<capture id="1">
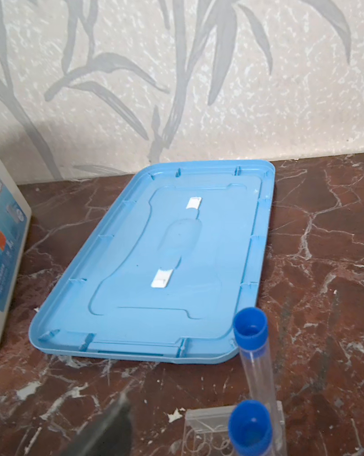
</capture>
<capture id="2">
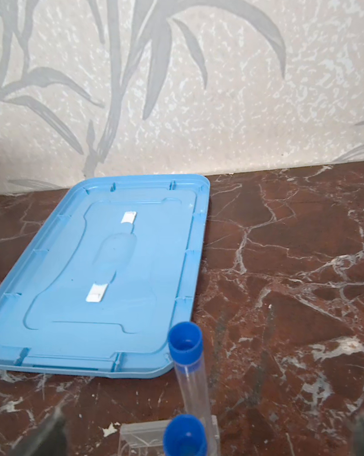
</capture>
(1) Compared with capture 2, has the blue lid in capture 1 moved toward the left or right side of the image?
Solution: right
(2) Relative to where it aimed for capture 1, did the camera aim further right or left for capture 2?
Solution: right
